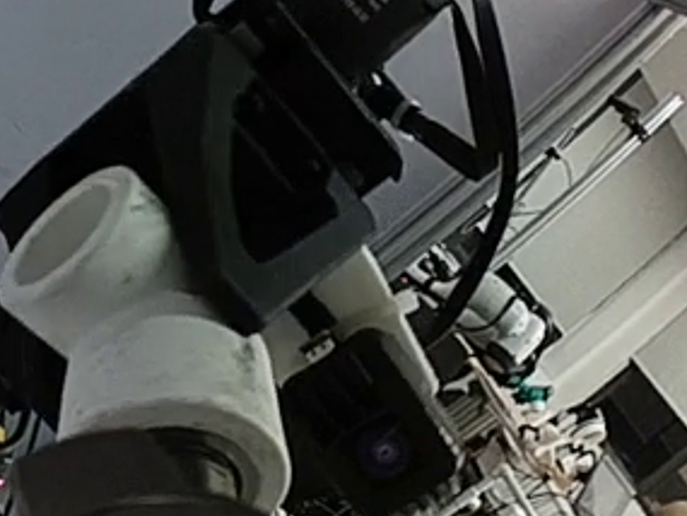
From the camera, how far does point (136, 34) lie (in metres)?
0.67

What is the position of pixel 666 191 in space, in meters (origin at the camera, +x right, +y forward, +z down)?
(2.210, 5.326, -0.383)

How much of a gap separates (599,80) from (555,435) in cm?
220.6

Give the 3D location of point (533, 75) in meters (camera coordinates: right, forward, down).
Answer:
(0.191, 0.783, -0.172)

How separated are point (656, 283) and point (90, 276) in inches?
229.32

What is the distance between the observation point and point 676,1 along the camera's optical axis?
72.5 cm

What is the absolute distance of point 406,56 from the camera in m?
0.74

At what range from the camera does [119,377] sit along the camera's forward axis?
12.2 cm

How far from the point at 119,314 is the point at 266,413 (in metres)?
0.04

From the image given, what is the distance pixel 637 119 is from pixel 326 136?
2.56 metres

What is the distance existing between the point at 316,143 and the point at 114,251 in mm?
70

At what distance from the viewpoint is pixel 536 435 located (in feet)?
9.06

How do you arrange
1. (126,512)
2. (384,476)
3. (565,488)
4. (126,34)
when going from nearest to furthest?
(126,512) < (384,476) < (126,34) < (565,488)

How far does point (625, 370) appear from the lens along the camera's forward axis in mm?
5739

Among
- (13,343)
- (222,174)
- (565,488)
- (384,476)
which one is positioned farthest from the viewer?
(565,488)

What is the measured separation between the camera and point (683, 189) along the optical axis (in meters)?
5.34

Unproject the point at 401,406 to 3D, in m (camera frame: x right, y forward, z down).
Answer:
(0.017, 0.236, 0.043)

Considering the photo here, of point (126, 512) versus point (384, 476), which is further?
point (384, 476)

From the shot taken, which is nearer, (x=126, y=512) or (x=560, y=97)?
(x=126, y=512)

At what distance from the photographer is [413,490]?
0.23 m

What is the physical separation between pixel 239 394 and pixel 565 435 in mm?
2863

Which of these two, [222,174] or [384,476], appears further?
[384,476]

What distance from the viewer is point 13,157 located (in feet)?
2.31
